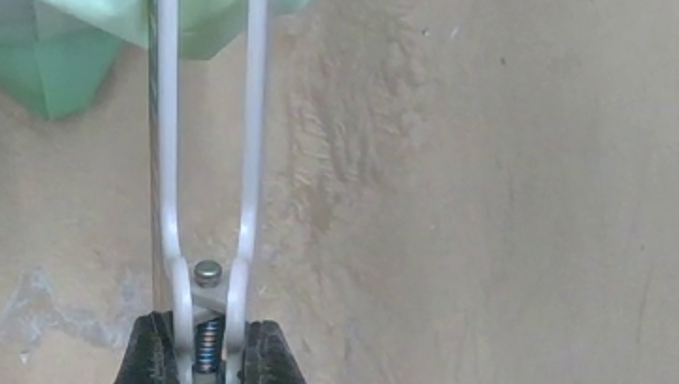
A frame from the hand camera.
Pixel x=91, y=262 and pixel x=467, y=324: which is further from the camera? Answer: Pixel x=467, y=324.
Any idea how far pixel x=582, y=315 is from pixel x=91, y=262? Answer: 8.5 in.
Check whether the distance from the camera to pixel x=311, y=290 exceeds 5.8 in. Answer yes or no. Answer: Yes.
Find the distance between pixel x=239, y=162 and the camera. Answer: 13.1 in.
